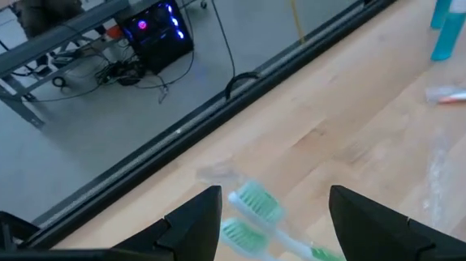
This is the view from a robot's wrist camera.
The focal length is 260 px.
1. What is the projected distance from the fingertips to the toothbrush at pixel (249,242) along the approach direction?
0.7 inches
2. How far left or right of the fingertips is the toothbrush at pixel (249,242)?
0.4 inches left
